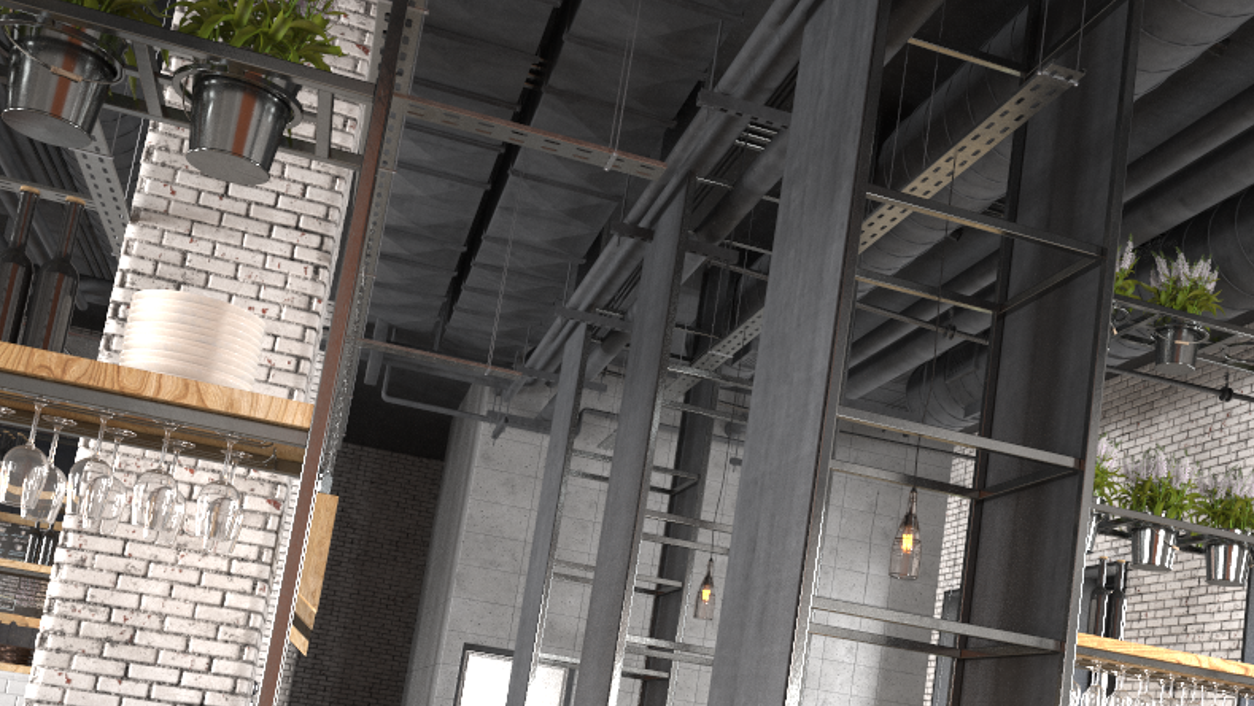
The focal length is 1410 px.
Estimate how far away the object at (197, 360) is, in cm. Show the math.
Endpoints: (118, 360), (258, 368)
Actual span ≈ 36.4 cm
Span in pixels = √((258 - 118)² + (368 - 360)²) = 140 px
Depth = focal length · actual span / span in pixels = 1410 · 36.4 / 140 = 366.6 cm
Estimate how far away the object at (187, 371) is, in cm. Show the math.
Endpoints: (124, 350), (254, 377)
Actual span ≈ 34.4 cm
Span in pixels = √((254 - 124)² + (377 - 350)²) = 133 px
Depth = focal length · actual span / span in pixels = 1410 · 34.4 / 133 = 364.7 cm
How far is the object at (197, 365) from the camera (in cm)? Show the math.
Endpoints: (121, 351), (255, 375)
Actual span ≈ 35.5 cm
Span in pixels = √((255 - 121)² + (375 - 351)²) = 136 px
Depth = focal length · actual span / span in pixels = 1410 · 35.5 / 136 = 368.1 cm
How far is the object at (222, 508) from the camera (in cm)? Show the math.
Endpoints: (227, 449), (222, 554)
Actual span ≈ 28.2 cm
Span in pixels = √((227 - 222)² + (554 - 449)²) = 105 px
Depth = focal length · actual span / span in pixels = 1410 · 28.2 / 105 = 378.7 cm
